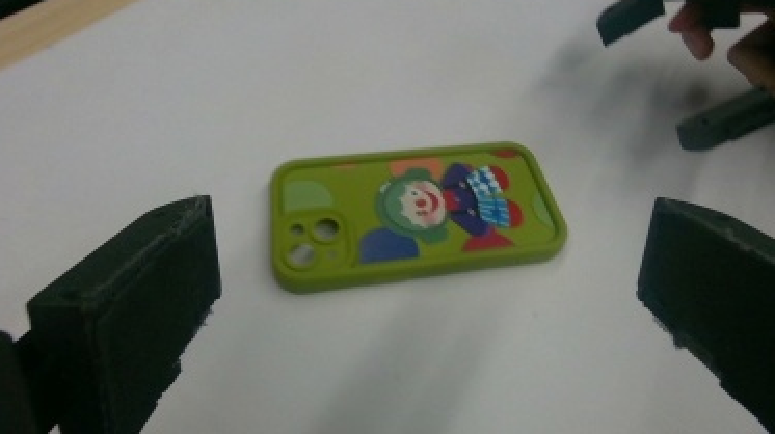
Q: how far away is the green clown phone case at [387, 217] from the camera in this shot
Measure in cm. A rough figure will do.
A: 23 cm
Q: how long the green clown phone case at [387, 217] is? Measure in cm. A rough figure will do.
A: 15 cm
